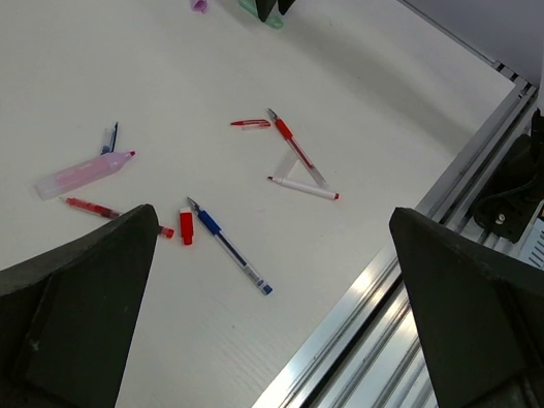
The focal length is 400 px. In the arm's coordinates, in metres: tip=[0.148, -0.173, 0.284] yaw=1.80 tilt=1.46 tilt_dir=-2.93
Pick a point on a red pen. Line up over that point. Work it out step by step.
Red pen: at (96, 209)
Spot straight below the gripper: (215, 345)
Offset right in the image: about -0.137 m
Offset up in the image: about 0.123 m
Image right, in the arm's axes = (cos(yaw), sin(yaw)) = (cos(1.80), sin(1.80)) = (-0.227, 0.974)
Image up, in the arm's axes = (-sin(yaw), cos(yaw)) = (-0.974, -0.227)
Move = offset right * image right + offset up * image up = -0.137 * (-0.227, 0.974) + 0.123 * (-0.974, -0.227) = (-0.089, -0.161) m
Target = tip + move = (0.148, -0.173) + (-0.089, -0.161) = (0.059, -0.334) m
Distance to move = sqrt((-0.089)^2 + (-0.161)^2) = 0.184 m
Lined up before moving (within 0.02 m)? 0.184 >= 0.02, so no
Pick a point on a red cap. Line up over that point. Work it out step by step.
Red cap: at (185, 214)
Spot straight below the gripper: (215, 345)
Offset right in the image: about -0.045 m
Offset up in the image: about 0.127 m
Image right, in the arm's axes = (cos(yaw), sin(yaw)) = (cos(1.80), sin(1.80)) = (-0.227, 0.974)
Image up, in the arm's axes = (-sin(yaw), cos(yaw)) = (-0.974, -0.227)
Move = offset right * image right + offset up * image up = -0.045 * (-0.227, 0.974) + 0.127 * (-0.974, -0.227) = (-0.113, -0.073) m
Target = tip + move = (0.148, -0.173) + (-0.113, -0.073) = (0.035, -0.246) m
Distance to move = sqrt((-0.113)^2 + (-0.073)^2) = 0.135 m
Lined up before moving (within 0.02 m)? 0.135 >= 0.02, so no
